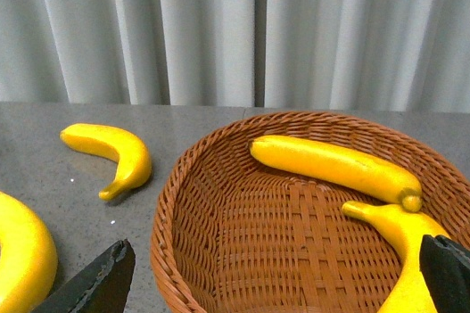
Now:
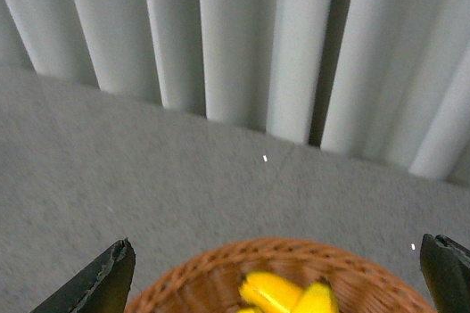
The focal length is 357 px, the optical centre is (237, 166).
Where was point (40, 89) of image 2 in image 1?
[11, 110]
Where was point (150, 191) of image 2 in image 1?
[148, 143]
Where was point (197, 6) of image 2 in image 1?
[155, 17]
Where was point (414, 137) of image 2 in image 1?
[325, 83]
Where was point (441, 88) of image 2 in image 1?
[333, 42]
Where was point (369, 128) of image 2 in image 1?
[295, 85]
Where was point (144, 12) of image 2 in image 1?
[110, 30]
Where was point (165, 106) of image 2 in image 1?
[133, 103]
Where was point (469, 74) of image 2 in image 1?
[347, 26]
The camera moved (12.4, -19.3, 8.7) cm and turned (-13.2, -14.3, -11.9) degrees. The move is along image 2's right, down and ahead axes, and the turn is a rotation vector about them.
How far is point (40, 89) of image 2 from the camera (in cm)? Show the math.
Same point in image 1: (11, 110)
Lens distortion: small
With the camera's turn undone = (11, 110) rotated by (13.2, 14.3, 11.9) degrees = (132, -3)
Disparity in x = 132 − 40 = 92 px
Pixels from centre = 132 − 237 = -105 px
Depth = (focal length × move right − pixels from centre × move ahead) / disparity = (357 × 12.4 − (-105) × 8.7) / 92 = (4426.8 − (-913.5)) / 92 = 5340.3 / 92 = 58.0 cm
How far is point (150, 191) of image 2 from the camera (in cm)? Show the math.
Same point in image 1: (148, 143)
Lens distortion: small
With the camera's turn undone = (148, 143) rotated by (13.2, 14.3, 11.9) degrees = (252, 50)
Disparity in y = 50 − 191 = -141 px
Pixels from centre = 50 − 166 = -116 px
Depth = (focal length × move down − pixels from centre × move ahead) / disparity = (357 × (-19.3) − (-116) × 8.7) / (-141) = (-6890.1 − (-1009.2)) / (-141) = -5880.9 / (-141) = 41.7 cm
